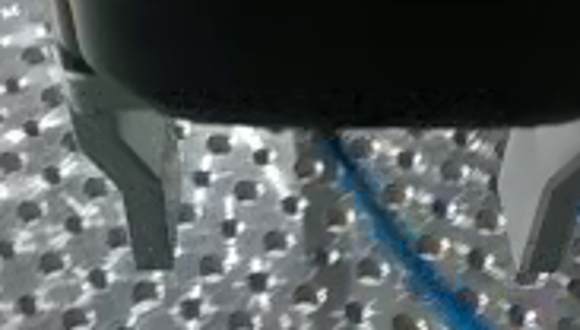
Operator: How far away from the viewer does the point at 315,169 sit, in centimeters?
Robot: approx. 29.2 centimeters
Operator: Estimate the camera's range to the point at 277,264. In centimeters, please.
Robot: approx. 27.1 centimeters
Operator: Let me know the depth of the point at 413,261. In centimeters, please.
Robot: approx. 27.3 centimeters
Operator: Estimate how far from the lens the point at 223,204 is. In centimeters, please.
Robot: approx. 28.3 centimeters
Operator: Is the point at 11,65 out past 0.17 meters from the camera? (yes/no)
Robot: yes
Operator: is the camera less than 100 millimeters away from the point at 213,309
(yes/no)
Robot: no
